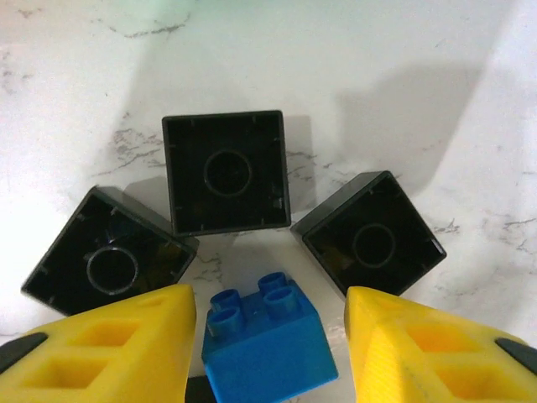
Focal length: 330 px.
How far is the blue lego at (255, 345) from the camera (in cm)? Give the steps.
Actual size: about 3.1 cm
Endpoints: (204, 364), (321, 321)
Size in the image = sqrt((321 - 204)^2 + (364 - 321)^2) = 125 px
Depth = focal length * actual size / size in the image = 330 * 3.1 / 125 = 8.2 cm
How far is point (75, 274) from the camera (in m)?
0.085
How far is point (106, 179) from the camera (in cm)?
10.5
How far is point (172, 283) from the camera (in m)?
0.088
